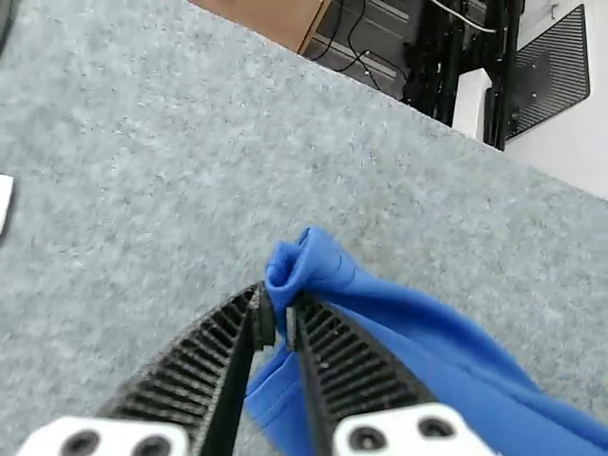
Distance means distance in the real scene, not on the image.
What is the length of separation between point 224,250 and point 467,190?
0.166 m

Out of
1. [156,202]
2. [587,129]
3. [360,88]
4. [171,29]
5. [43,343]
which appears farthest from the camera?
[587,129]

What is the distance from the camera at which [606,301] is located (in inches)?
11.29

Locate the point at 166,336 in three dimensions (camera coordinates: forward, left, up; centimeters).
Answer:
(20.7, 6.1, -5.4)

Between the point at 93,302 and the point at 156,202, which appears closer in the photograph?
the point at 93,302

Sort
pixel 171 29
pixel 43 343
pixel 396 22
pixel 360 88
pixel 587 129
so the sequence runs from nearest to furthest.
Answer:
pixel 43 343
pixel 171 29
pixel 360 88
pixel 587 129
pixel 396 22

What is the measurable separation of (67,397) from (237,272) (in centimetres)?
9.3

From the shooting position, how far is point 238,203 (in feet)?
0.779

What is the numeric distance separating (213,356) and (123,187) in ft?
0.497

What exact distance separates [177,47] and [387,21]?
42.17 inches

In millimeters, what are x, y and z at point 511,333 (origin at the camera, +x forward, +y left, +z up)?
(262, -131, -66)

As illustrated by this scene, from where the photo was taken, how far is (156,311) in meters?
0.209

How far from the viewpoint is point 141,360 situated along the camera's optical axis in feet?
0.660

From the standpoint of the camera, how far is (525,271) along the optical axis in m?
0.278

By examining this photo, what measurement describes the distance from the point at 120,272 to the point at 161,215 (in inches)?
1.37

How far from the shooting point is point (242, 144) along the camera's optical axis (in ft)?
0.816

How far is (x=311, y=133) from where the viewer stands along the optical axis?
26.5 cm

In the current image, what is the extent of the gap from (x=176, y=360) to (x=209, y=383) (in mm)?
10

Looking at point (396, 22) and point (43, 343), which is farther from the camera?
point (396, 22)

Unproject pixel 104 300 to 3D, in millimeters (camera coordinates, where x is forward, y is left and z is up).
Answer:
(204, 89, -36)

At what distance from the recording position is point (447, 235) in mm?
271

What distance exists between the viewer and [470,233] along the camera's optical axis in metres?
0.276

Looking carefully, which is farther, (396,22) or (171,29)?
(396,22)
